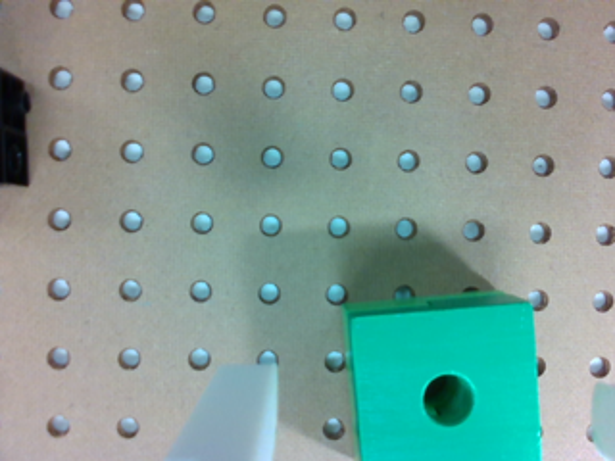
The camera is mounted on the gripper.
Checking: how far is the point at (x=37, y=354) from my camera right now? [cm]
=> Approx. 21.7 cm.
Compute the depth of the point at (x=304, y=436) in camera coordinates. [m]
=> Approx. 0.223 m.
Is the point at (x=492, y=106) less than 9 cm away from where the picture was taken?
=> Nope.
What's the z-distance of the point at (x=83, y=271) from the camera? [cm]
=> Approx. 21.7 cm.
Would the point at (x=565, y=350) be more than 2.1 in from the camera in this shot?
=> Yep.
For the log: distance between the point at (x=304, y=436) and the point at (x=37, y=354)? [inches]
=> Approx. 4.1 in.
